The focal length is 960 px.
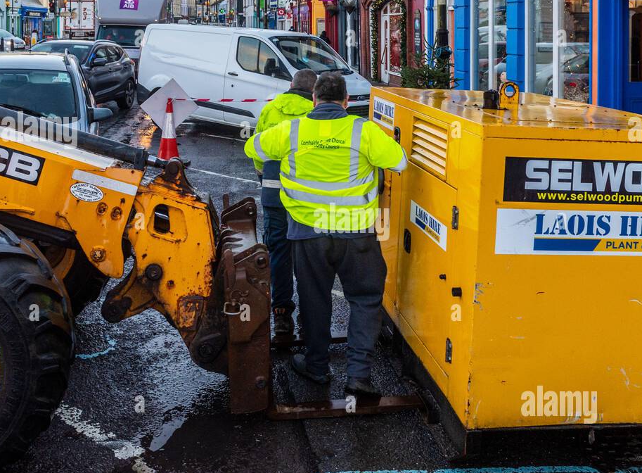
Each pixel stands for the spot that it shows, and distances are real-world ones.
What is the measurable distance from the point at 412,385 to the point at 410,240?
938 millimetres

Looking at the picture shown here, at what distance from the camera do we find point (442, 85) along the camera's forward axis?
54.8 feet

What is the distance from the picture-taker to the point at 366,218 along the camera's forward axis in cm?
581

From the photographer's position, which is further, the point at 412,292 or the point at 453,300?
the point at 412,292

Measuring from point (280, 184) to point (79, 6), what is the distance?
67.5 metres

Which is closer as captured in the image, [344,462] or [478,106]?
[344,462]

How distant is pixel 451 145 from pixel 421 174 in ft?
2.19

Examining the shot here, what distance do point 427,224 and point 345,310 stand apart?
244cm

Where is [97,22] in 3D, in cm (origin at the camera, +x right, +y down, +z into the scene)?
(-808, -772, 3533)

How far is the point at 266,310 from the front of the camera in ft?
17.3

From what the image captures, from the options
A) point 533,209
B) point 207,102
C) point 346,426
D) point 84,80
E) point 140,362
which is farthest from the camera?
point 207,102

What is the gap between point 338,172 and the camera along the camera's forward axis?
5.77m

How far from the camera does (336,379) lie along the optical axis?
20.7 ft

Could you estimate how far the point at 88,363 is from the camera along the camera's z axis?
6.57 meters

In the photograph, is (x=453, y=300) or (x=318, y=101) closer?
(x=453, y=300)

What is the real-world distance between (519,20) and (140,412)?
1496 centimetres

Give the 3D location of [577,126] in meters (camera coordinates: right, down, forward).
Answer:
(1.28, -0.55, 4.77)

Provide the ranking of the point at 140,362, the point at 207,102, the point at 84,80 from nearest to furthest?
the point at 140,362 < the point at 84,80 < the point at 207,102

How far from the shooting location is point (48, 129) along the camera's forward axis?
5.43m

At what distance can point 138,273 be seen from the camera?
5.31 metres

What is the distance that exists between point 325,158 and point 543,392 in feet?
6.32

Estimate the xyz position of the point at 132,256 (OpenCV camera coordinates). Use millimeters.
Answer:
(-1086, 116, 5603)

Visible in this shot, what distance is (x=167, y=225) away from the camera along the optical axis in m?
5.36
